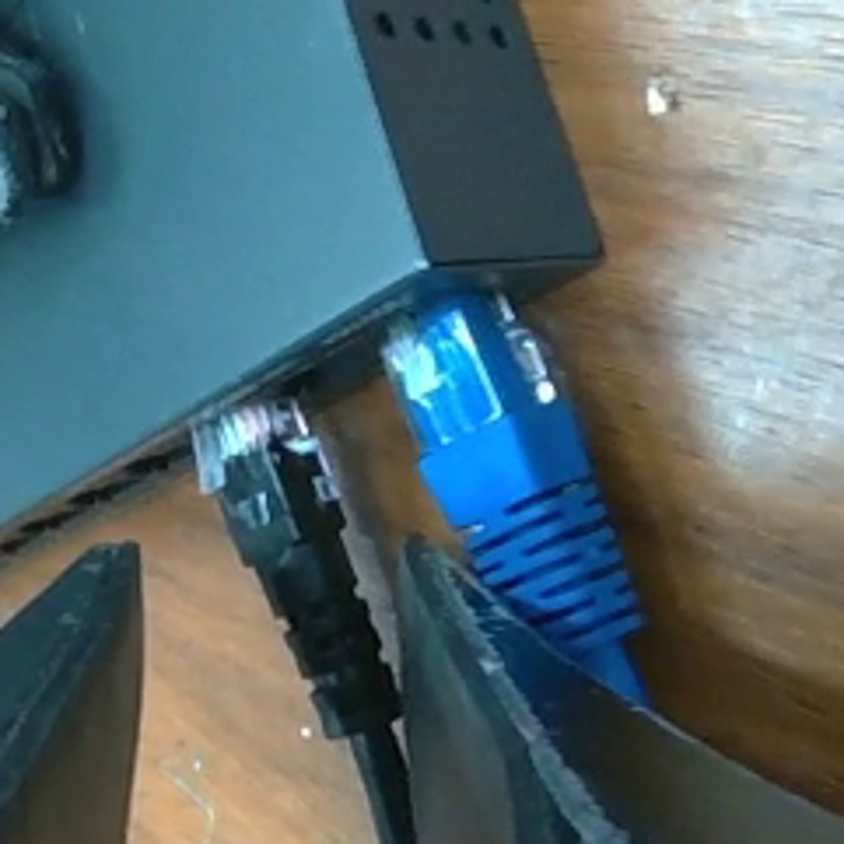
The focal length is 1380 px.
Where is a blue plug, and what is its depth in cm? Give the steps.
Pixel: (474, 376)
Opposite edges: (458, 531), (593, 483)
Span in the image = sqrt((593 - 458)^2 + (531 - 483)^2) = 143 px
Physical span: about 1.3 cm
Depth = focal length * physical span / span in the image = 1380 * 1.3 / 143 = 12.5 cm
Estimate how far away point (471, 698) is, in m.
0.098
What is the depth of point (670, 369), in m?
0.128
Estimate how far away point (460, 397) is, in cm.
12.8
